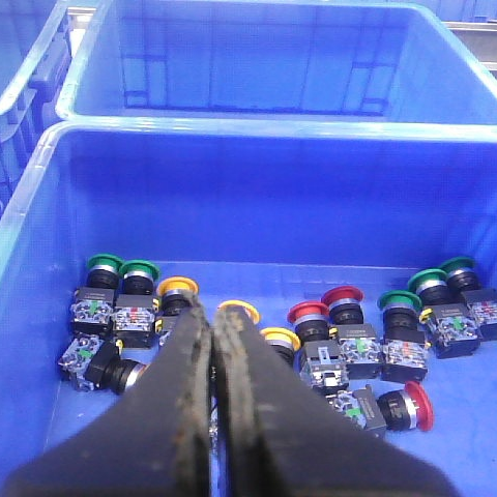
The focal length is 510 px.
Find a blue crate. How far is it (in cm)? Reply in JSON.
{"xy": [320, 64], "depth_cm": 71.2}
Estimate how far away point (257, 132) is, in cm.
42.7
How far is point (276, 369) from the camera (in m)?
0.086
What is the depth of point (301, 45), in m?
0.696
